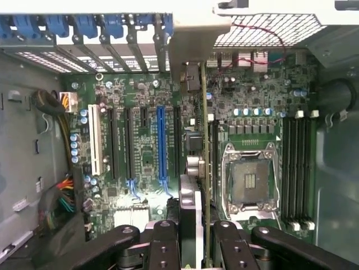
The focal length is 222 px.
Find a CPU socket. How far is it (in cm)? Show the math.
Position in the image: (249, 182)
Endpoints: (249, 150), (250, 217)
Apparent size = sqrt((250 - 249)**2 + (217 - 150)**2) = 67 px
Real size ~ 8.7 cm
Depth = focal length * real size / apparent size = 222 * 8.7 / 67 = 28.8 cm
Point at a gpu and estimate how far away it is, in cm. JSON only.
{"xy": [194, 190], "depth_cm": 12.3}
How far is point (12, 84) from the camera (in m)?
0.19
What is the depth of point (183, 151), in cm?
28.4
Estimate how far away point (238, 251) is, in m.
0.08
